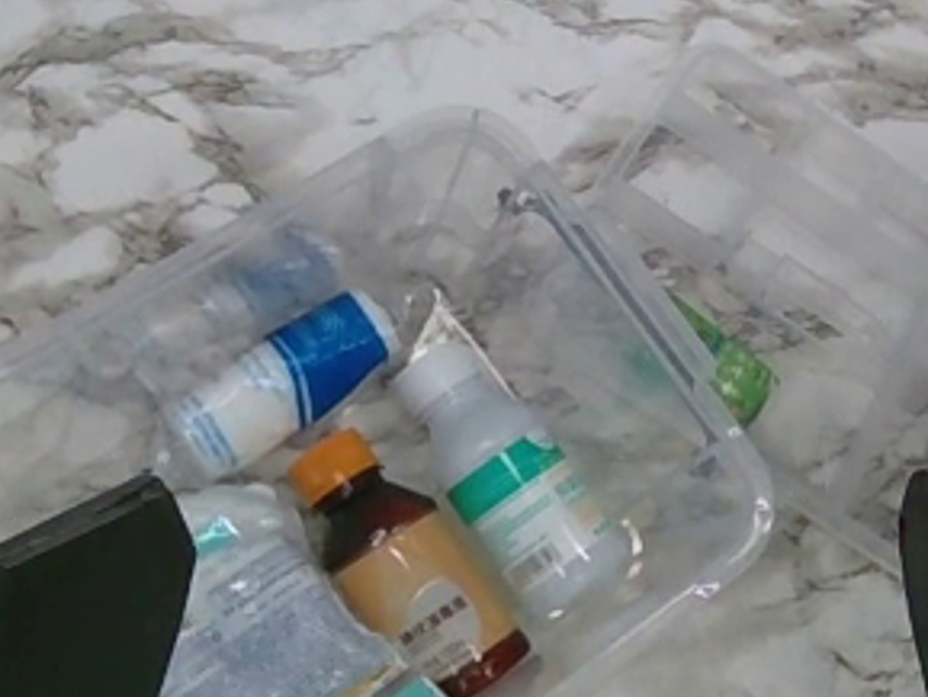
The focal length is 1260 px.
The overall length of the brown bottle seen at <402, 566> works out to 9.8 centimetres.
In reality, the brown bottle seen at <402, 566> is 4.2 centimetres wide.
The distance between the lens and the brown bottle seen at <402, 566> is 41.2 centimetres.
